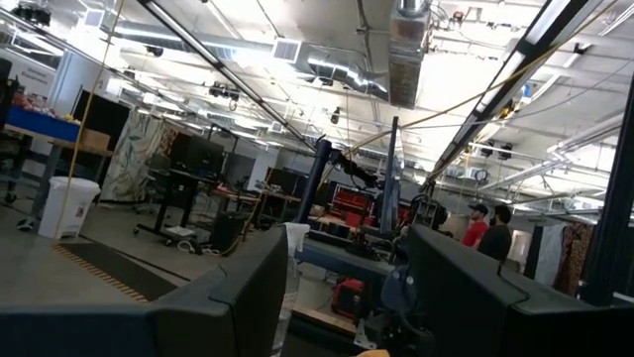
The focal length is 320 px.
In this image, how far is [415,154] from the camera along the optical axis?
203.78 inches

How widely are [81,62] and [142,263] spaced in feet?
10.220

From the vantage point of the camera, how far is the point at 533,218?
5.012 m

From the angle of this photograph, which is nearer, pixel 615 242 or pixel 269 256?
pixel 269 256

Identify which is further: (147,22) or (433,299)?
(147,22)

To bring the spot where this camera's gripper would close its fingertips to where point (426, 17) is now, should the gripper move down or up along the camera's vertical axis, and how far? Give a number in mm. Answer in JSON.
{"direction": "up", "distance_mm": 1466}

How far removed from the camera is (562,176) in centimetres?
475.5

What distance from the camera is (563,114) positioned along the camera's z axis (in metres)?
3.918

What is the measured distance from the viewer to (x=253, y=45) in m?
4.151

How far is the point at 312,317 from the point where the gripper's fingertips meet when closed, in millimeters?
791

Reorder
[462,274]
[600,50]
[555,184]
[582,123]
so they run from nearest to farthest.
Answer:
[462,274], [600,50], [582,123], [555,184]

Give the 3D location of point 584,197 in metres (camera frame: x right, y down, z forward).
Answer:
(3.901, 0.240, 4.669)

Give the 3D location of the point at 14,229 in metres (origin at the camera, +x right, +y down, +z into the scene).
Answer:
(-2.933, 0.461, 3.051)

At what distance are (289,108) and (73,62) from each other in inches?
124.37

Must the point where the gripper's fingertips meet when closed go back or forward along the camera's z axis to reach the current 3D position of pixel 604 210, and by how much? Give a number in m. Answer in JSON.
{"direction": "forward", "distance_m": 0.577}

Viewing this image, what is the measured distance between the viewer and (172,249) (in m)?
3.887

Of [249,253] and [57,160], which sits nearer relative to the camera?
[249,253]

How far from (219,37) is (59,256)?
10.062 ft

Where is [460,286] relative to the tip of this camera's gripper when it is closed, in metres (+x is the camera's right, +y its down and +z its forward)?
(0.022, 0.004, -0.038)

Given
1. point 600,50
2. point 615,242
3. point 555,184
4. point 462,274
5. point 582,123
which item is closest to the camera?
point 462,274

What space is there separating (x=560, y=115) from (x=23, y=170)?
6.447 metres

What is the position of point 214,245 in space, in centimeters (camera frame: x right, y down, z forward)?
(-144.2, 87.4, 438.6)

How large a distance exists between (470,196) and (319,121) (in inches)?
111.57

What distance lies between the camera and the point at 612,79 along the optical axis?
3.162 meters

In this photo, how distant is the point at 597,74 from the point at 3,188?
6.659 meters

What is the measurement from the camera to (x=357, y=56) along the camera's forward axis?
4039mm

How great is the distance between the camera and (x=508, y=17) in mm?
2871
